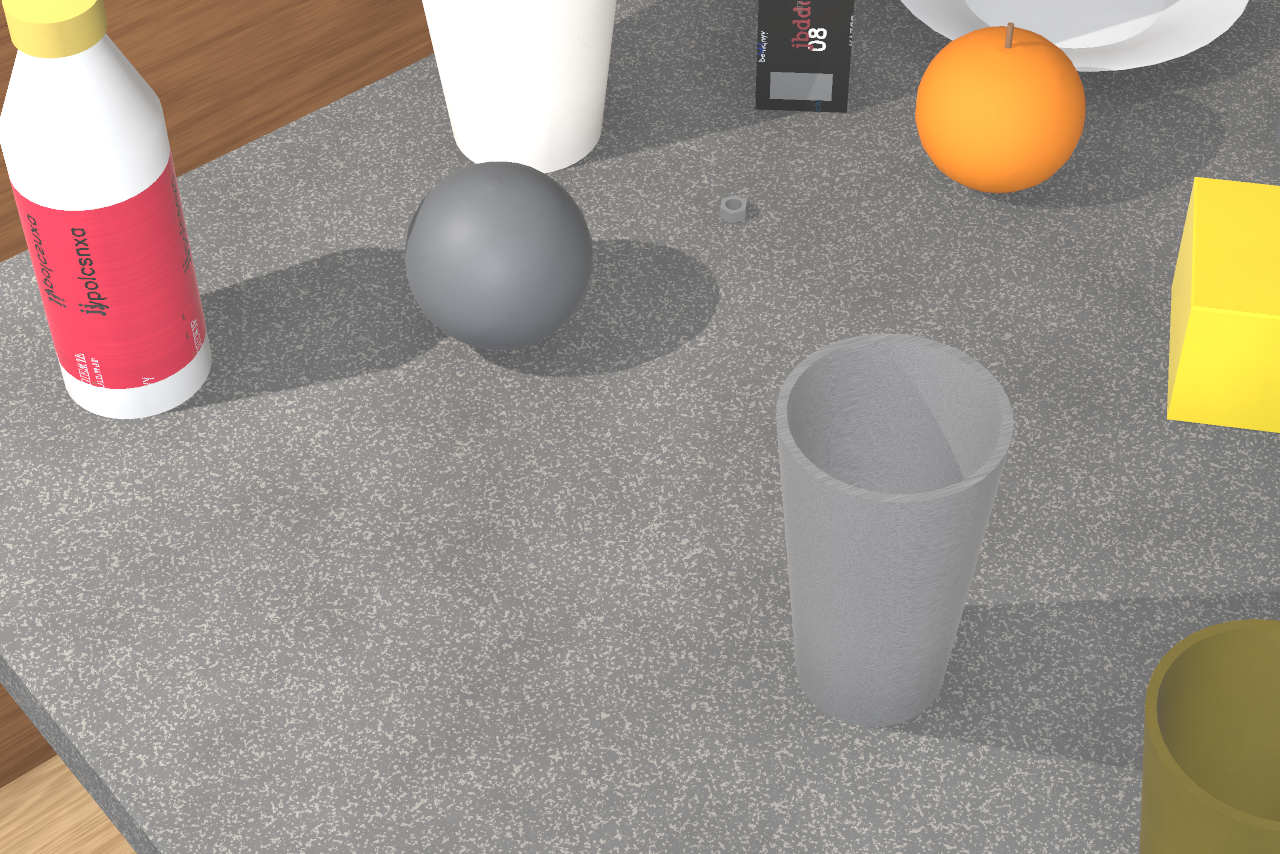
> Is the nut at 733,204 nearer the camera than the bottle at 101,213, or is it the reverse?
bottle
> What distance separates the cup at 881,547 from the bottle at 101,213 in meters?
0.281
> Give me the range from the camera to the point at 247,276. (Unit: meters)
0.859
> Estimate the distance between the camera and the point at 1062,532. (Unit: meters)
0.766
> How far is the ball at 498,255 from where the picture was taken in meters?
0.783
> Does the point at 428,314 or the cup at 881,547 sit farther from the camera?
point at 428,314
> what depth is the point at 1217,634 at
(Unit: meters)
0.626
